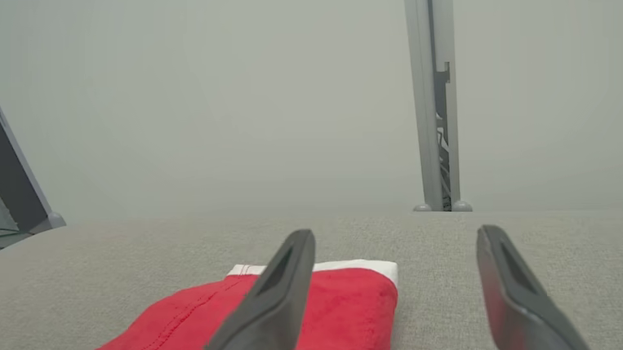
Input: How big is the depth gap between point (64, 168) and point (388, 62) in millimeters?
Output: 351
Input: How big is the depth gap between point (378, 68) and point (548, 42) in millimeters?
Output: 120
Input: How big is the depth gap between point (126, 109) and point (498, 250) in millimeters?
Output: 800
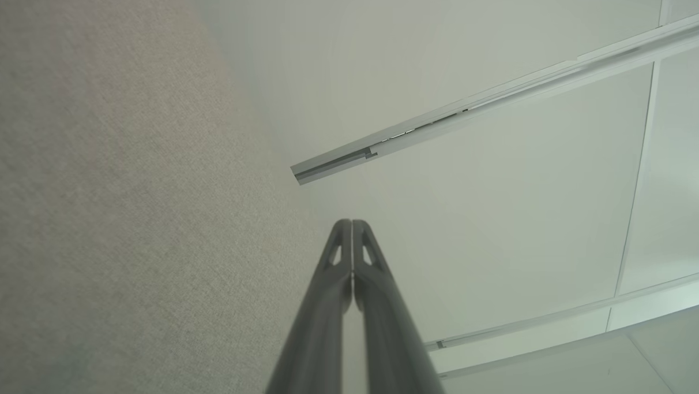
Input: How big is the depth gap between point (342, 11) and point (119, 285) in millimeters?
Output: 400
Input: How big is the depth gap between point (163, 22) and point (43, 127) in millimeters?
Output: 125
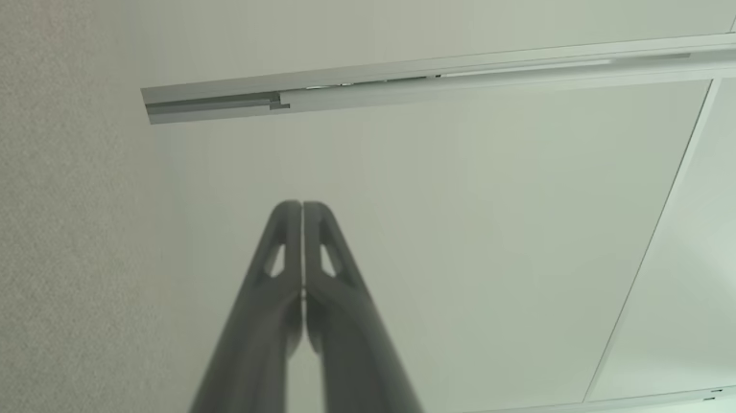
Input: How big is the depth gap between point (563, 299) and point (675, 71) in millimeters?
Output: 244
